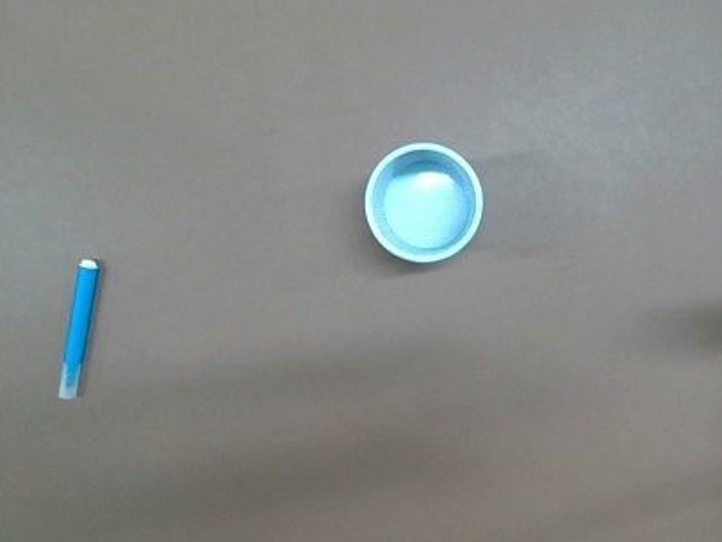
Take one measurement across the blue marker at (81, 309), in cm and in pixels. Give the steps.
Actual size ≈ 13.4 cm
Opposite edges: (67, 397), (90, 260)
Apparent size = √((90 - 67)² + (397 - 260)²) = 139 px
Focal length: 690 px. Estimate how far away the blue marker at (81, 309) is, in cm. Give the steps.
Distance = focal length · actual size / apparent size = 690 · 13.4 / 139 = 66.5 cm
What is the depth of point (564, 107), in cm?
60.8
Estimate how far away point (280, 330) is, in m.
0.644
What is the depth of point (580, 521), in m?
0.674
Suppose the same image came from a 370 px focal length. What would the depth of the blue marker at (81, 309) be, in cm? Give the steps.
Distance = focal length · actual size / apparent size = 370 · 13.4 / 139 = 35.7 cm
